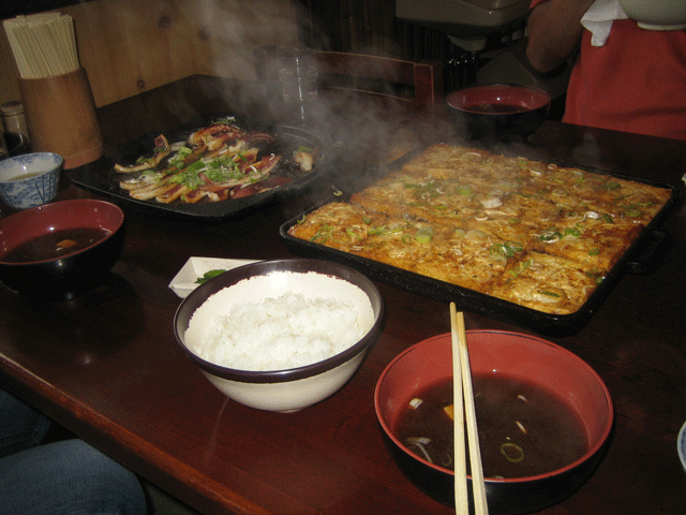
(1) Quick check: how far is the black rectangular hot plate at [492, 305] from the dark red soup bowl at [500, 109]?
Solution: around 0.371 m
(2) How much more remote from the camera is the dark red soup bowl at [500, 109] than the black rectangular hot plate at [492, 305]?
Solution: around 0.298 m
(3) Is the bamboo utensil container at [62, 117] nearer to the camera than the white small dish at [199, 270], or the other way round?
Solution: the white small dish
(4) Depth of the white ceramic bowl at [266, 288] from the viewer?
Solution: around 0.527 m
(5) Along the viewing direction, how far away is the bowl of white rice at [281, 332]?
Solution: around 0.484 m
(6) Point [209, 432] or point [44, 349]: which one is nearer the camera?
Solution: point [209, 432]
(7) 1 m — is point [110, 336] closer than that to the camera?
Solution: yes
